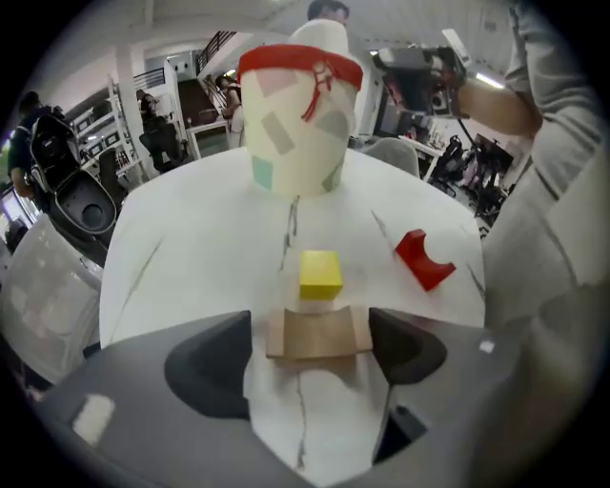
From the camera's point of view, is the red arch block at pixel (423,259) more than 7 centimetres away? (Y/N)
Y.
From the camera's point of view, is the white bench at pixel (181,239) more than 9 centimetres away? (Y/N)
Y.
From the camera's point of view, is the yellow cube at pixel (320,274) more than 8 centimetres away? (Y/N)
Y.
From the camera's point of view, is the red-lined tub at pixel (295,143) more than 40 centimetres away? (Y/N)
N.
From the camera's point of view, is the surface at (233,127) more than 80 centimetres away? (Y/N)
Y.
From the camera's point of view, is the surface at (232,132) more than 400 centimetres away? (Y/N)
N.
